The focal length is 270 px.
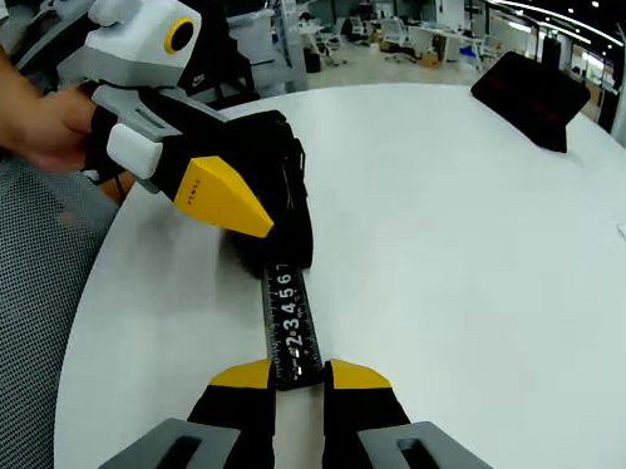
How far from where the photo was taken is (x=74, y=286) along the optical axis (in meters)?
0.181

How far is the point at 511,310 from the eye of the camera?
0.134 m

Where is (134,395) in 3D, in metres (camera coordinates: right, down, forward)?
(-0.107, 0.100, 0.113)

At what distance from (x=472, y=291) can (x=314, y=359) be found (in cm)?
11.1

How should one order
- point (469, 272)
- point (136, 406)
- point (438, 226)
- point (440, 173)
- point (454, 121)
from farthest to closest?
1. point (454, 121)
2. point (440, 173)
3. point (438, 226)
4. point (469, 272)
5. point (136, 406)

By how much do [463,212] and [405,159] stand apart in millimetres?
87

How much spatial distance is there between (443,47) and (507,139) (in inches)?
174.44

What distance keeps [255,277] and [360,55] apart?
182.91 inches

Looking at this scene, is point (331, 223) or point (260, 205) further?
point (331, 223)

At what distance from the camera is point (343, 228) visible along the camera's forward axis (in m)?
0.196

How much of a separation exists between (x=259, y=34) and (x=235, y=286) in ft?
3.377

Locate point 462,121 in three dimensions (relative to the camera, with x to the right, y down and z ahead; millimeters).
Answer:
(223, -165, 323)

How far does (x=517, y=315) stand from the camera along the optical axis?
13.0 cm

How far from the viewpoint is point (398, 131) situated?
0.300m

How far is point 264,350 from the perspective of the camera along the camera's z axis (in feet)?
0.449

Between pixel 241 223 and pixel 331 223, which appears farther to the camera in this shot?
pixel 331 223

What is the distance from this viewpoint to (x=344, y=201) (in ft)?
0.712

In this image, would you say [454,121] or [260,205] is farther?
[454,121]

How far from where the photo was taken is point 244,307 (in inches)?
6.19

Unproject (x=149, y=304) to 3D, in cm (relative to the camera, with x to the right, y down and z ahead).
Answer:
(-11.6, 5.1, 16.1)

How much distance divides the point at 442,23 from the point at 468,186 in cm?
565.9

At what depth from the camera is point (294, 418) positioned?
0.361ft

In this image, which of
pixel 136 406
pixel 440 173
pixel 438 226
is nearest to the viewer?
pixel 136 406
